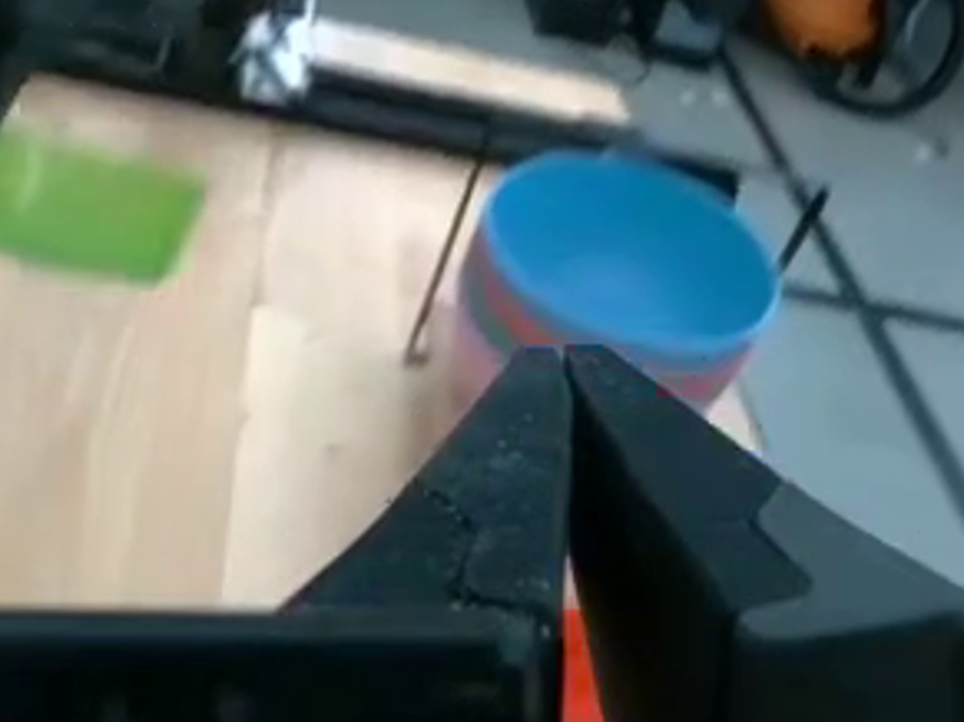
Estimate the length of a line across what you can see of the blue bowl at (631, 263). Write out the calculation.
Actual span: about 14.6 cm
Edge pixels: (486, 220), (775, 292)
Apparent span = sqrt((775 - 486)^2 + (292 - 220)^2) = 298 px
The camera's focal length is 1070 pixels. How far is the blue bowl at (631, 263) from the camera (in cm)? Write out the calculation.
Distance = focal length * actual span / apparent span = 1070 * 14.6 / 298 = 52.4 cm
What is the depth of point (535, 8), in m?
3.258
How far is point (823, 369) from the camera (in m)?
2.236
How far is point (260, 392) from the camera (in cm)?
60.4
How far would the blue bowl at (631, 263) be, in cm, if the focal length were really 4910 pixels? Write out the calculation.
Distance = focal length * actual span / apparent span = 4910 * 14.6 / 298 = 240.6 cm
